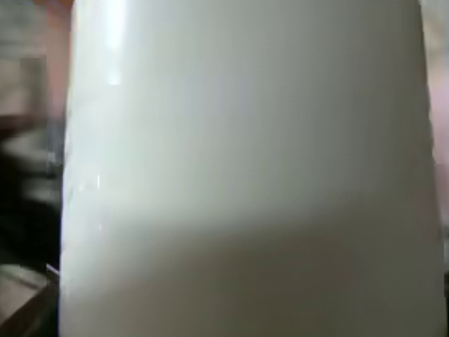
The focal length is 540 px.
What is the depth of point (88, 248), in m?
0.073
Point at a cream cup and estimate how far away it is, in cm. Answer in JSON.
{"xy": [251, 153], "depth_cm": 6.8}
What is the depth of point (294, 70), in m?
0.071
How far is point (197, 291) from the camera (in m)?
0.064
